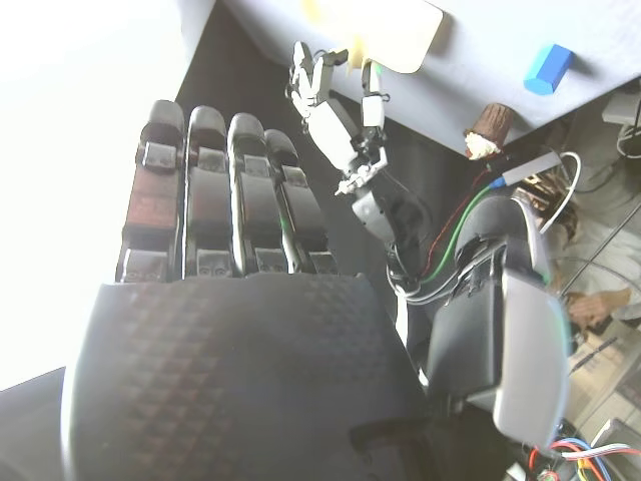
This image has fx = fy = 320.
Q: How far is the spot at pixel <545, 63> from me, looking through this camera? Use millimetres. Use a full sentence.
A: Measured from the camera, the spot at pixel <545, 63> is 288 millimetres away.
